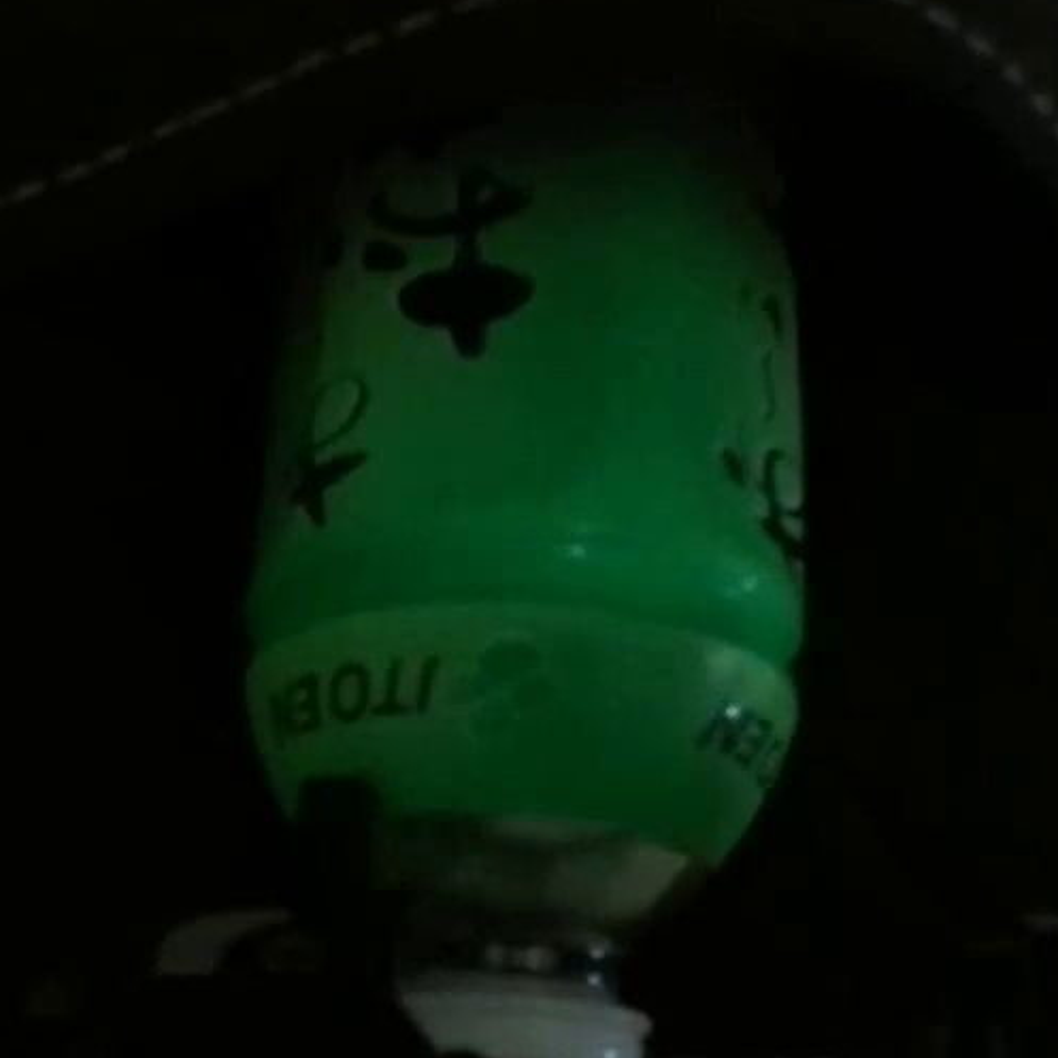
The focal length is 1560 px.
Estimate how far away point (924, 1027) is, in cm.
17.8
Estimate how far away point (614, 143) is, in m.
0.161
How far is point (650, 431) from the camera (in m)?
0.149
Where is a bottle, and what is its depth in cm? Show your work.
Position in the image: (529, 486)
Edges: (254, 648), (797, 648)
Apparent size = 797 - 254 = 543 px
Physical size ~ 5.3 cm
Distance from the camera = focal length * physical size / apparent size = 1560 * 5.3 / 543 = 15.2 cm
